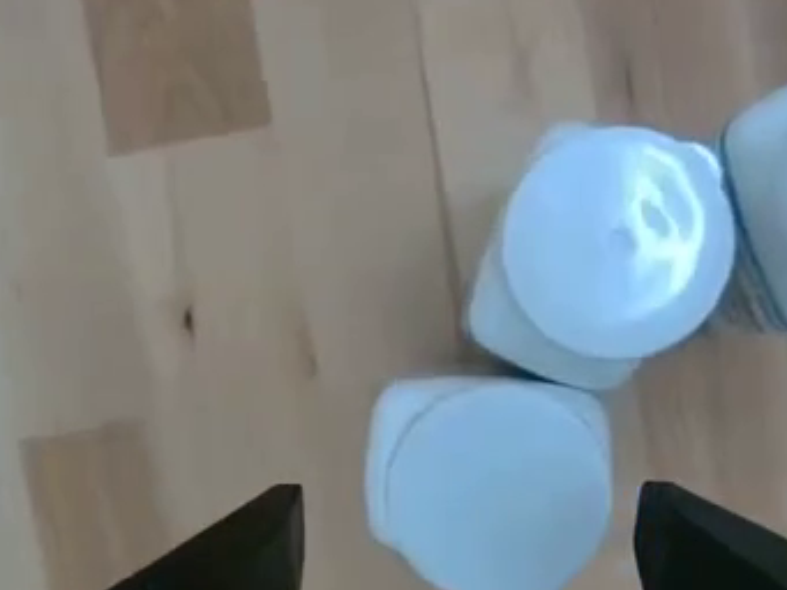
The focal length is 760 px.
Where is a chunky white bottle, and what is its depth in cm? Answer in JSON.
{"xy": [485, 455], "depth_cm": 12.4}
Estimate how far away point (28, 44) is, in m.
0.20
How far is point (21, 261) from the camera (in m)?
0.21
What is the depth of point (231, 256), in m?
0.21
